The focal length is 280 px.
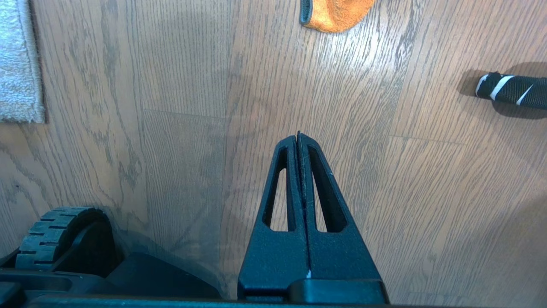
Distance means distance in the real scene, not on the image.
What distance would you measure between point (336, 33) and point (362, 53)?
0.153 feet

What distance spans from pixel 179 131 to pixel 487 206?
0.550 meters

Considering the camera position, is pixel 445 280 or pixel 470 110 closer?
pixel 470 110

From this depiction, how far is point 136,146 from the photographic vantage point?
44.3 centimetres

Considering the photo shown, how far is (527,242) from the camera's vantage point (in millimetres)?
506

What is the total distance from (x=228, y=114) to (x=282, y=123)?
0.085 m

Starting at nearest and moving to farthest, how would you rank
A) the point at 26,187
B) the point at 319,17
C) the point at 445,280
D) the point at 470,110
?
1. the point at 319,17
2. the point at 470,110
3. the point at 26,187
4. the point at 445,280

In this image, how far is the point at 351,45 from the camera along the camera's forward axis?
384 mm

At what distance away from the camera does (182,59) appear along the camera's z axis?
39.3 cm

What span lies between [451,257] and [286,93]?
451mm

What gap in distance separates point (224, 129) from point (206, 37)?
135 millimetres

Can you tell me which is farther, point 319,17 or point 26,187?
point 26,187

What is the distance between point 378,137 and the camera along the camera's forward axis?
432 millimetres

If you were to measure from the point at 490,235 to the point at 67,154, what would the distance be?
2.518ft

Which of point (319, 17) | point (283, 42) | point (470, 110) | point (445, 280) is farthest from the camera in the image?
point (445, 280)

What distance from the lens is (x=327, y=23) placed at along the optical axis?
0.356 meters

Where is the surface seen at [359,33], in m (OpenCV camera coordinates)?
(0.122, -0.168, 0.378)

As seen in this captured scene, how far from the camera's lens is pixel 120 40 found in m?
0.385

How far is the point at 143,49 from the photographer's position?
0.389m

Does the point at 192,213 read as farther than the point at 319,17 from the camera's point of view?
Yes

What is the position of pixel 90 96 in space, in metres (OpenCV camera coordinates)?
(-0.277, -0.088, 0.416)

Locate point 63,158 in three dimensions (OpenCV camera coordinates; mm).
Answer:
(-348, 7, 455)

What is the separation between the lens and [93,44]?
0.388 meters
